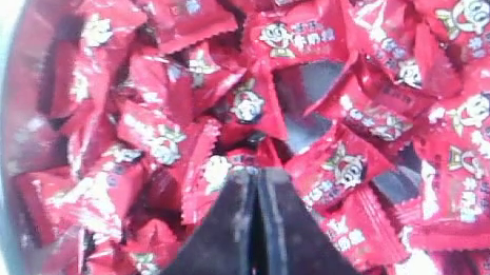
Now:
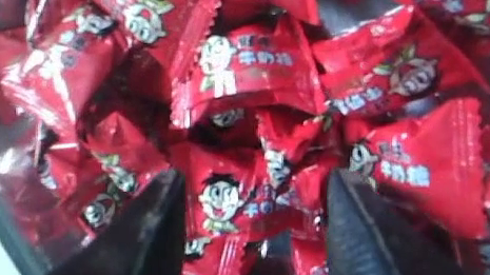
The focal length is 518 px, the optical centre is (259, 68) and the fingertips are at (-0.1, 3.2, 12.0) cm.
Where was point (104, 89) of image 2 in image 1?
[135, 205]
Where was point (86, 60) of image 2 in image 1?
[125, 181]
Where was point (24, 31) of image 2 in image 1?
[67, 167]
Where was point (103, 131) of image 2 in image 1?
[143, 234]
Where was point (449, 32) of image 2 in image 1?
[367, 138]
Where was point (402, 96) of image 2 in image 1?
[344, 185]
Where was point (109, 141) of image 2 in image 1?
[147, 242]
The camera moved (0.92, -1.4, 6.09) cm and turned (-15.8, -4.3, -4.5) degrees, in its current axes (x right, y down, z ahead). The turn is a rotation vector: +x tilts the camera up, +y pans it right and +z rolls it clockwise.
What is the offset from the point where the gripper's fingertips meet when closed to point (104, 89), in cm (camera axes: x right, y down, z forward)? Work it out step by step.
Match in image 1: (135, 205)
Lens distortion: small
Without the rotation = (135, 205) rotated by (15.8, 4.3, 4.5) degrees = (174, 50)
Parallax in x = 174 - 104 = 70 px
Pixels from centre = 174 - 259 = -85 px
Depth = (focal length × move right - pixels from centre × move ahead) / parallax = (518 × 0.92 - (-85) × 6.09) / 70 = (476.56 - (-517.65)) / 70 = 994.21 / 70 = 14.2 cm
Right of the camera = (x - centre x) × depth / focal length = (104 - 259) × 14.2 / 518 = -4.2 cm
Down from the camera = (y - centre y) × depth / focal length = (89 - 68) × 14.2 / 518 = 0.6 cm
From the fingertips = (right, down, depth) - fingertips = (-4.2, 0.6, 14.2) - (-0.1, 3.2, 12.0) = (-4.1, -2.6, 2.2) cm
Would closing now pinch that exact spot? no
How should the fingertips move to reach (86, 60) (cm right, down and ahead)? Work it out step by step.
Match in image 1: (125, 181)
Lens distortion: small
Without the rotation = (125, 181) rotated by (15.8, 4.3, 4.5) degrees = (165, 27)
Parallax in x = 165 - 86 = 79 px
Pixels from centre = 165 - 259 = -94 px
Depth = (focal length × move right - pixels from centre × move ahead) / parallax = (518 × 0.92 - (-94) × 6.09) / 79 = (476.56 - (-572.46)) / 79 = 1049.02 / 79 = 13.3 cm
Right of the camera = (x - centre x) × depth / focal length = (86 - 259) × 13.3 / 518 = -4.4 cm
Down from the camera = (y - centre y) × depth / focal length = (60 - 68) × 13.3 / 518 = -0.2 cm
From the fingertips = (right, down, depth) - fingertips = (-4.4, -0.2, 13.3) - (-0.1, 3.2, 12.0) = (-4.3, -3.4, 1.3) cm
Would closing now pinch that exact spot? no
